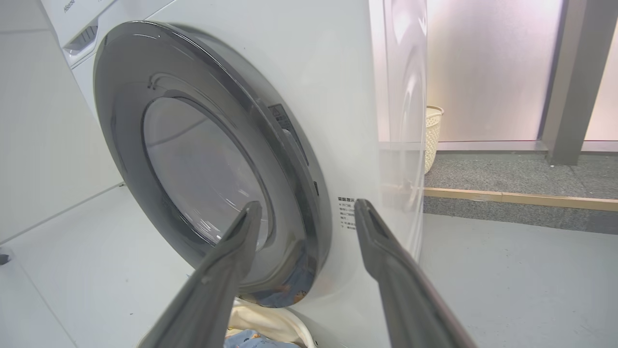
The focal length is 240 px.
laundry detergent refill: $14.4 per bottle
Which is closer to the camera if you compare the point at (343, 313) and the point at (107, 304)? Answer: point at (343, 313)
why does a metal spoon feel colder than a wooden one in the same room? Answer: metal conducts heat away from your hand faster than wood does.
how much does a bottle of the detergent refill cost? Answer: $14.4 per bottle
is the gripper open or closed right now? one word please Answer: open
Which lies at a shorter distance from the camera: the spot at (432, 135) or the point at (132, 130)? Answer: point at (132, 130)
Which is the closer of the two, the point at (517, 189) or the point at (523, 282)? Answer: point at (523, 282)
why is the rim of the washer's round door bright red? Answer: it isn't red, the rim of the round door is dark grey or black.
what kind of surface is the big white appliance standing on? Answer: a pale, smooth floor
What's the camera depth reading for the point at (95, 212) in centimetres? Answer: 164.7
